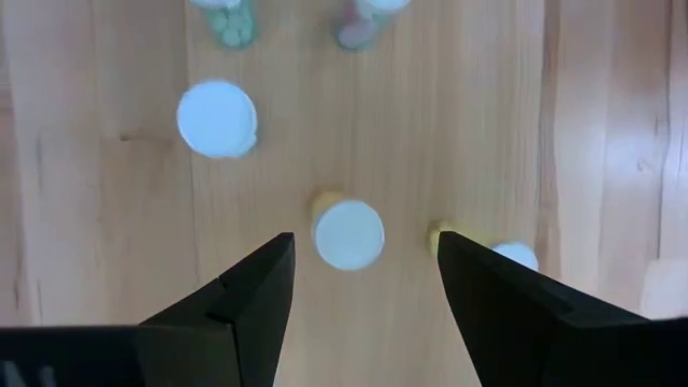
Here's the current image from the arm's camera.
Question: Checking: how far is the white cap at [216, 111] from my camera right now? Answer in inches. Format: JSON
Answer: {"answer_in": 4.7}

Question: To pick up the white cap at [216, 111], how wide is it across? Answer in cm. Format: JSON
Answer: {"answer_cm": 2.6}

